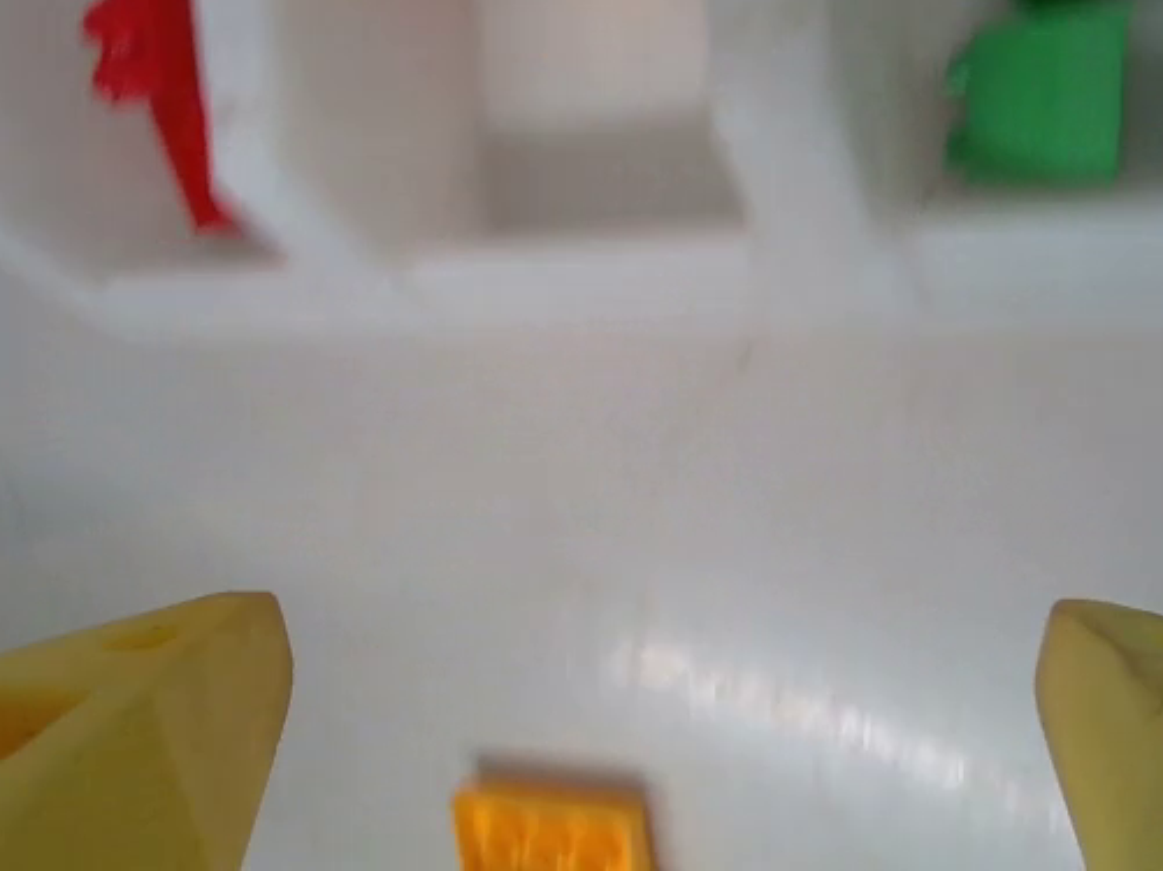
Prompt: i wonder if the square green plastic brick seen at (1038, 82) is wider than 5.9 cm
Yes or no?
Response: No.

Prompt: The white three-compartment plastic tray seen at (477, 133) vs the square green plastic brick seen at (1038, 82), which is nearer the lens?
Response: The square green plastic brick, by the look of it.

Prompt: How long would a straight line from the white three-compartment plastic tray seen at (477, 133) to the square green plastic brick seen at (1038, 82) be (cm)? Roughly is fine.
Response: Best guess: 15 cm.

